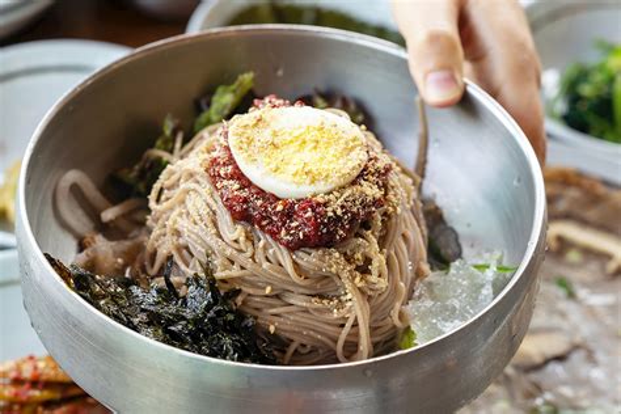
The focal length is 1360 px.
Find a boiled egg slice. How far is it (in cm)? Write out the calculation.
Pixel: (298, 150)
Edges: (228, 143), (367, 157)
Size in the image = √((367 − 228)² + (157 − 143)²) = 140 px
True size ≈ 5.0 cm
Distance from the camera = focal length × true size / size in the image = 1360 × 5.0 / 140 = 48.6 cm
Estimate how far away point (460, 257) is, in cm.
54.4
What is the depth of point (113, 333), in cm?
42.3
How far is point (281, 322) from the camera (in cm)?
48.8
